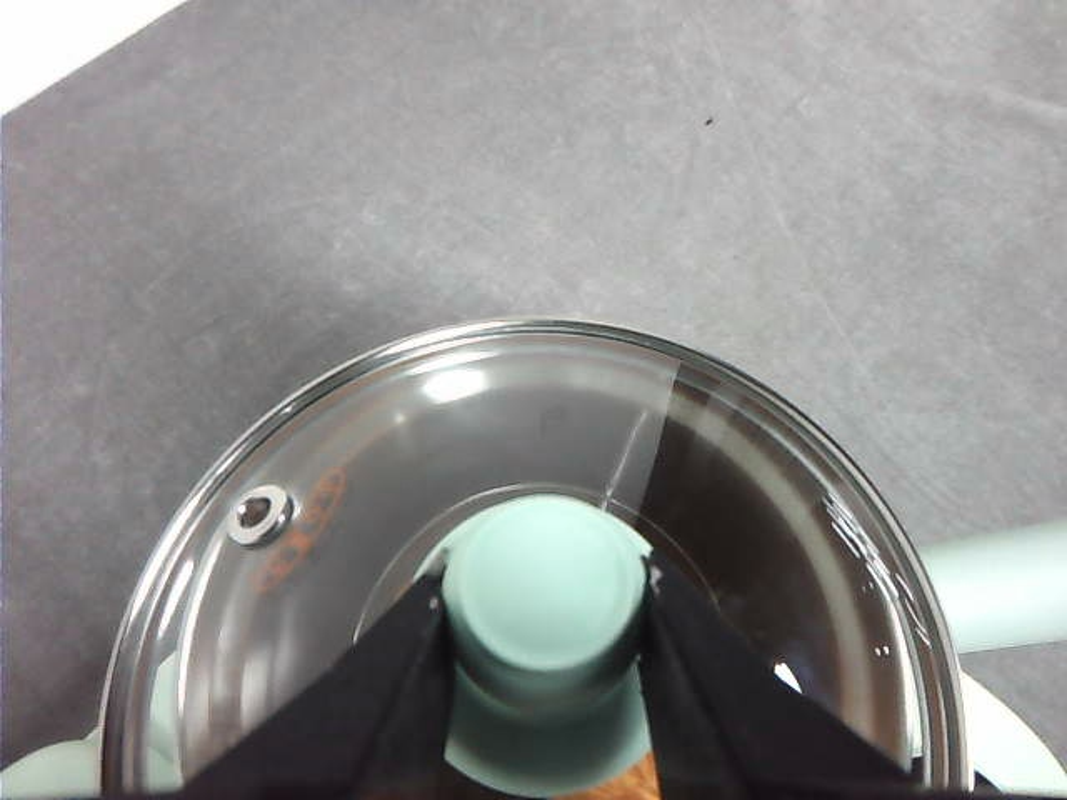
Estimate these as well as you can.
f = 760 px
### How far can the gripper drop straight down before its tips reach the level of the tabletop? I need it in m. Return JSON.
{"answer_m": 0.190}

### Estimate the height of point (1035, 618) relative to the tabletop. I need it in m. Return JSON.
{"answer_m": 0.113}

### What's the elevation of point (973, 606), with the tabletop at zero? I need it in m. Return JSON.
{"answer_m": 0.116}

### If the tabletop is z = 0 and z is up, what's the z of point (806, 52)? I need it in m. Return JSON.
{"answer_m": 0.000}

